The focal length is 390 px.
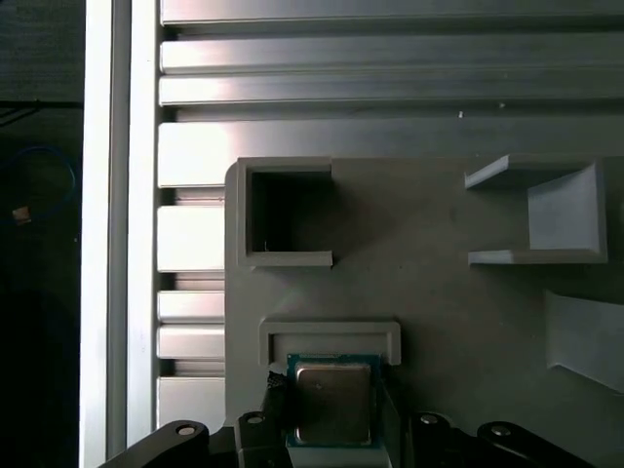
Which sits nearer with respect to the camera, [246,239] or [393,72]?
[246,239]

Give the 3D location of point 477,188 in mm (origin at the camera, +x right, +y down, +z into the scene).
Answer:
(73, -22, 169)

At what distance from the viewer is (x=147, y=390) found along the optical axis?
178 millimetres

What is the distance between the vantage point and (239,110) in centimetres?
18.5

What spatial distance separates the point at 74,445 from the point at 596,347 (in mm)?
1270

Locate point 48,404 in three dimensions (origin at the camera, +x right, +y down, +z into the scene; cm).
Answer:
(-71.5, 44.8, 103.2)

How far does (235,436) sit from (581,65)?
0.214 m

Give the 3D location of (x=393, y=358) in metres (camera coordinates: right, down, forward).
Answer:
(0.033, 0.049, 0.156)

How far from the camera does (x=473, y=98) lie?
0.180 m

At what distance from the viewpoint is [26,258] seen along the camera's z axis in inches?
41.48

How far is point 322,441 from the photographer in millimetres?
147

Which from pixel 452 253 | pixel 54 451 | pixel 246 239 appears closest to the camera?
pixel 246 239

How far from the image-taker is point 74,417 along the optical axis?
1030 mm

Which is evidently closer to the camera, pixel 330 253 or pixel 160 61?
pixel 330 253

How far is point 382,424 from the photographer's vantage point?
13.9 cm

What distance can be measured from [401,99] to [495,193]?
0.061 m

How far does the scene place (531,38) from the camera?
7.10 inches

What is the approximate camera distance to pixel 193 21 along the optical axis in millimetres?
185

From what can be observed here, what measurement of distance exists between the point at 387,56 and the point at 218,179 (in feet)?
0.325

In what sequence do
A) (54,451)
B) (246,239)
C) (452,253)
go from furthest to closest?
(54,451)
(452,253)
(246,239)

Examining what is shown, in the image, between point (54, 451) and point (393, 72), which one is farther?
point (54, 451)

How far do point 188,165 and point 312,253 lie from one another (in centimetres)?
8.5

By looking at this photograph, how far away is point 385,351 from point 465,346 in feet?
0.125
